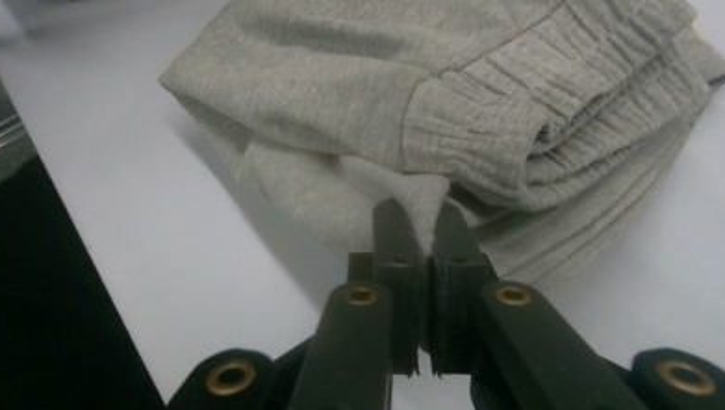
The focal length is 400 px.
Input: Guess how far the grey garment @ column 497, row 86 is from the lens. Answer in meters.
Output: 0.108 m.
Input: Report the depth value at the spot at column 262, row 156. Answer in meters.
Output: 0.161 m.
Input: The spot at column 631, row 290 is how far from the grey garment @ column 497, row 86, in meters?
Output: 0.116 m.
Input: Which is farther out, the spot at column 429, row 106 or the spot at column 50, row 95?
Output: The spot at column 50, row 95.
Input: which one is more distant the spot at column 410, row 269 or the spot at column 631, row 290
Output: The spot at column 631, row 290.
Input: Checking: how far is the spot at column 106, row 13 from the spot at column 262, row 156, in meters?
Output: 0.221 m.
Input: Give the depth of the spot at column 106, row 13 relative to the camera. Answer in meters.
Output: 0.286 m.
